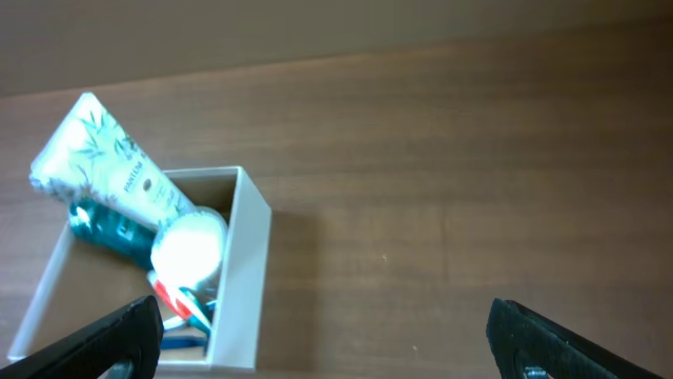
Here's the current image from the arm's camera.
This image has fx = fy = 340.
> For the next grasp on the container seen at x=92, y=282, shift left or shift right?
left
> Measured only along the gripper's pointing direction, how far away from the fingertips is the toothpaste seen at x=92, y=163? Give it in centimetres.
around 18.4 cm
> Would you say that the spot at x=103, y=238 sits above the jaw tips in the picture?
yes
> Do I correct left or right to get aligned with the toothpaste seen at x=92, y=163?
left
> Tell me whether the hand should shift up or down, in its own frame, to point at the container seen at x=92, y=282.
down
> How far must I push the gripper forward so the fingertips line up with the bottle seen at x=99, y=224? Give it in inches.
around 8.0 in
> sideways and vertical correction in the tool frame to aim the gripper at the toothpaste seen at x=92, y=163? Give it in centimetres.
left by 19.6 cm and down by 2.4 cm
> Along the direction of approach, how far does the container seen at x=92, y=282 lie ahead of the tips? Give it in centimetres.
around 22.0 cm
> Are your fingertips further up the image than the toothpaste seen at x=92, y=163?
no
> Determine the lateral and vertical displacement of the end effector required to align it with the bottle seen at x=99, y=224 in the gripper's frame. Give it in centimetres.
left by 22.2 cm and down by 9.2 cm
